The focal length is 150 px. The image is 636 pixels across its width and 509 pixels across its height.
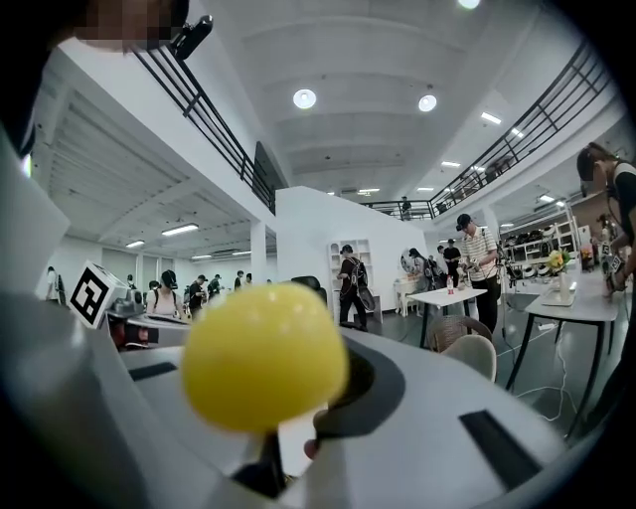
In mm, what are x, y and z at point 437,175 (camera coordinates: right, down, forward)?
(5837, -3606, 5579)

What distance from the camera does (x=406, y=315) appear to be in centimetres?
284.7

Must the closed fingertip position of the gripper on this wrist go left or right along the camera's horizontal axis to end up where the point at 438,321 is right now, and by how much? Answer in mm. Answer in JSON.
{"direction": "right", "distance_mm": 965}

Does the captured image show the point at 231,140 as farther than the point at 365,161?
No

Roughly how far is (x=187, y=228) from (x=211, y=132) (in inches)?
75.27

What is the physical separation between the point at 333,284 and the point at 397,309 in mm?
1662

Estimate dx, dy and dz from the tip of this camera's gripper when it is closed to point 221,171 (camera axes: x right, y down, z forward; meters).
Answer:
(-1.382, -1.210, 1.724)

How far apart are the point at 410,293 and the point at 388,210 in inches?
145.07

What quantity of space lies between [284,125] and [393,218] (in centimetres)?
446.5

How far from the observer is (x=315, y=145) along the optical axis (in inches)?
197.91

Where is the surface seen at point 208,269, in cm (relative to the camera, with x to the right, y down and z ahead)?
(-443.5, 79.8, 536.9)

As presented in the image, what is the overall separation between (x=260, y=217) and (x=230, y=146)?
1.580 m

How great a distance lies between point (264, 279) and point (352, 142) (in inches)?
224.15

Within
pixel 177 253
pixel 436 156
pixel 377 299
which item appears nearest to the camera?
pixel 377 299

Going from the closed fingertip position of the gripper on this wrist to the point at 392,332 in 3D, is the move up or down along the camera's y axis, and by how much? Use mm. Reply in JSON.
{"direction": "down", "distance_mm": 1348}

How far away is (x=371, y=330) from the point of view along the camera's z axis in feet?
8.088

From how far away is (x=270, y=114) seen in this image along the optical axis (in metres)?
3.528

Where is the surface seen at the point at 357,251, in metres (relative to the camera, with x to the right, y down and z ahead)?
(0.957, 0.011, 3.413)

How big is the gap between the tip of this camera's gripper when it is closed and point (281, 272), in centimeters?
362.5

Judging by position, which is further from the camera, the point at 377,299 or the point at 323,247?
the point at 323,247

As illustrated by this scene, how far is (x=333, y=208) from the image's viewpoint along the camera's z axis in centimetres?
373.8

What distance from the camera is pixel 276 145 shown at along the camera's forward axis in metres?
4.384

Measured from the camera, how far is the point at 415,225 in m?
4.822

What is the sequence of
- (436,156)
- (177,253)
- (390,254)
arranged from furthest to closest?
(177,253)
(436,156)
(390,254)

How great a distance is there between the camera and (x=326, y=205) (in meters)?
3.769

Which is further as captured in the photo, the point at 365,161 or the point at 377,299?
the point at 365,161

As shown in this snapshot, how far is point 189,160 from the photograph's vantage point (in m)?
1.205
